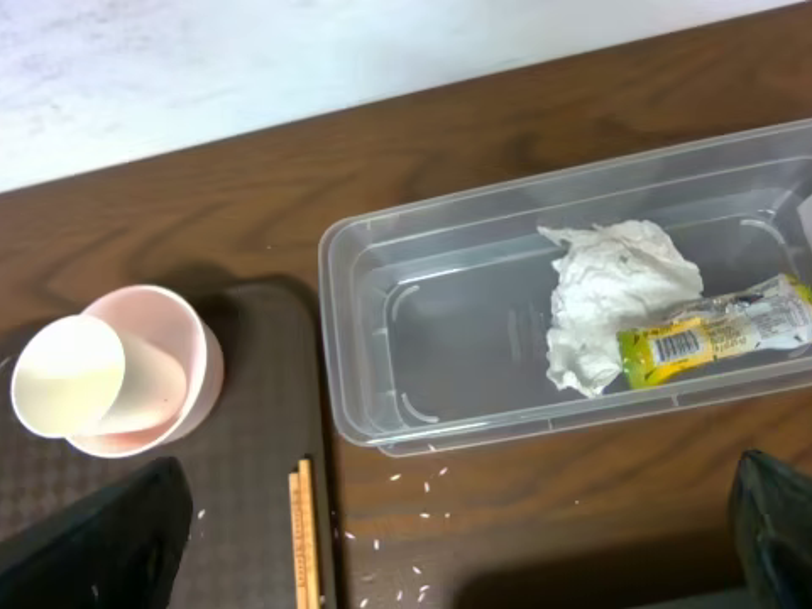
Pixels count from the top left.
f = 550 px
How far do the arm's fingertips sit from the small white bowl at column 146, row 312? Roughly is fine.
Approx. 0.38 m.
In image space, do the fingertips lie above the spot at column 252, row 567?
Yes.
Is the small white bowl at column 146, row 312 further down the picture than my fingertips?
No.
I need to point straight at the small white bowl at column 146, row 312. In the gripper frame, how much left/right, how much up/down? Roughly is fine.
Left: 0.22 m; down: 0.10 m.
